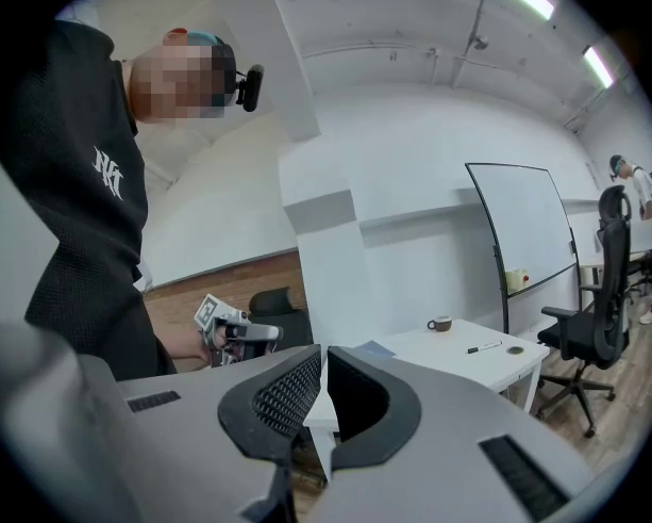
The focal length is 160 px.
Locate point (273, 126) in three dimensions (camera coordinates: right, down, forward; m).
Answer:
(-0.511, -1.346, 1.286)

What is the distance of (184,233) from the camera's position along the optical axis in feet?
4.259

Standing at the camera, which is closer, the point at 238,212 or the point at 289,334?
the point at 289,334

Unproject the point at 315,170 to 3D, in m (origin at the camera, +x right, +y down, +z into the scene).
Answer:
(-0.063, -0.545, 0.895)

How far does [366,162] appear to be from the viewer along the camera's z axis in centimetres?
103.1

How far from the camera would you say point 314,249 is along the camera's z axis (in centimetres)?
98.8

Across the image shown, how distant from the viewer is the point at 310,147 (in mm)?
932

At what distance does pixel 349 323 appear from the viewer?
2.925 feet

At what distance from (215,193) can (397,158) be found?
159.0 cm

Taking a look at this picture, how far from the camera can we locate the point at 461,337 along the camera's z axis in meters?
0.563

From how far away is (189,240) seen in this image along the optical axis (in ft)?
4.173

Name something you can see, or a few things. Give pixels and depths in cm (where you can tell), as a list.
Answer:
- cup (439, 325): 68.7 cm
- whiteboard (519, 227)

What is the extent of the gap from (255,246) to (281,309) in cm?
52.3

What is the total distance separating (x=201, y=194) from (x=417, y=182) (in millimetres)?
1922

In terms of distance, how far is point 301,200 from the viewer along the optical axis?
2.888 ft

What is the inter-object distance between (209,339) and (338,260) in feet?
2.577

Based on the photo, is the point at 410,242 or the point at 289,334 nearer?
the point at 289,334

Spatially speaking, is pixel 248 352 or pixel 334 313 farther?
pixel 334 313
